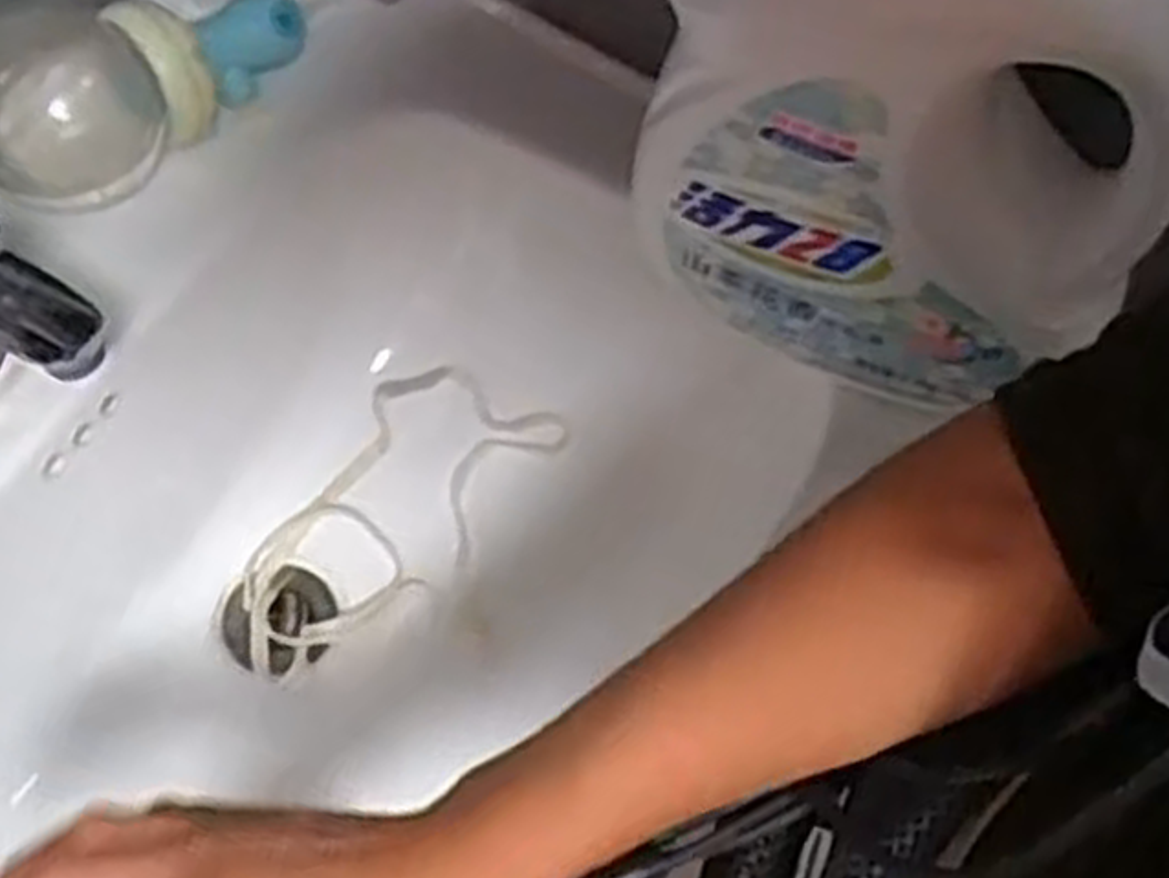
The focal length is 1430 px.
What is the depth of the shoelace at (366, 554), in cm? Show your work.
Opposite edges: (474, 381), (249, 673)
Physical span: about 19.7 cm
Span in pixels = sqrt((474 - 249)^2 + (673 - 381)^2) = 369 px
Distance = focal length * physical span / span in pixels = 1430 * 19.7 / 369 = 76.3 cm
